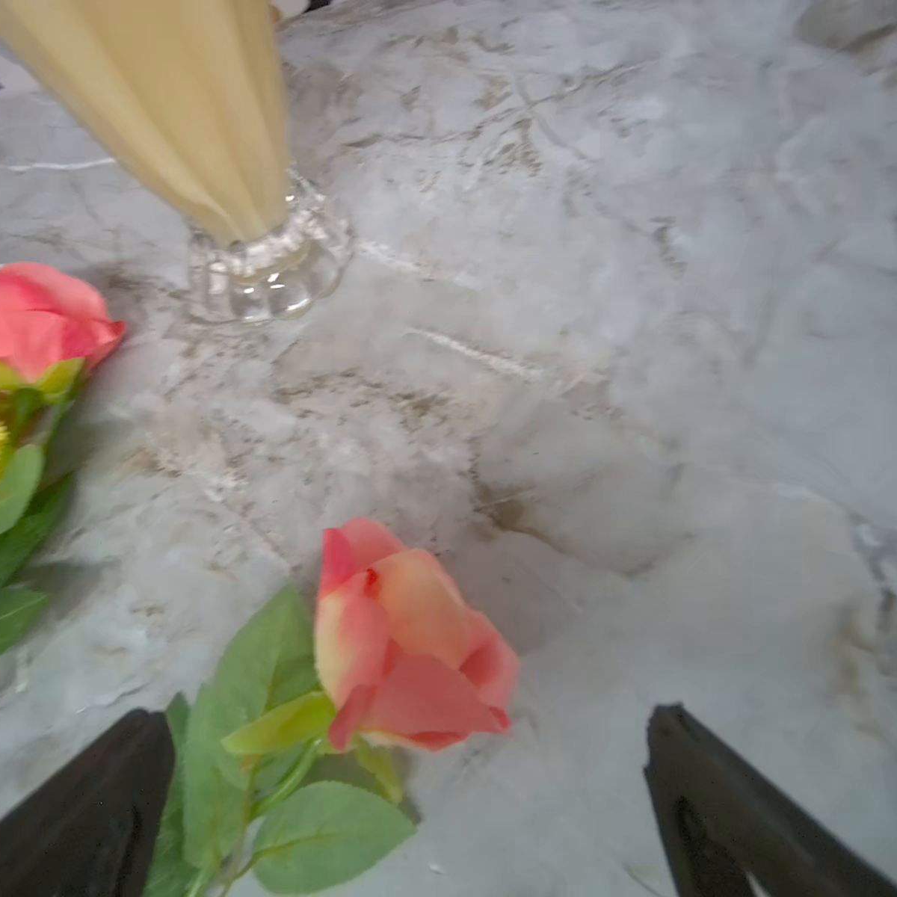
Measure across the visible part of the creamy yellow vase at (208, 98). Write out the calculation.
Physical size ≈ 7.2 cm
Edges: (123, 164), (276, 48)
Size in pixels = sqrt((276 - 123)^2 + (164 - 48)^2) = 192 px
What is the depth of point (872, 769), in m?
0.163
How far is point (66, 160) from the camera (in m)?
0.348
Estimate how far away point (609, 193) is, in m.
0.266
